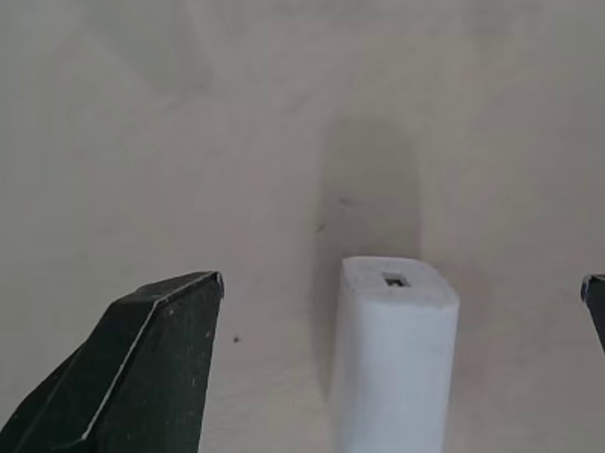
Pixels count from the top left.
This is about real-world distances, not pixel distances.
Input: What's the spatial distance between point 294,401 and point 45,384?
Output: ~3.5 inches
Input: how far away is point 268,229 from the camera in this shot
Output: ~5.6 inches
Input: Is the distance from the camera to point 124,357 smaller than the distance from the camera to point 450,59? Write 1 for yes and 0 for no.
Output: 1
Input: Which one is farther, camera-wise: point 294,401 or point 45,384?
Output: point 294,401
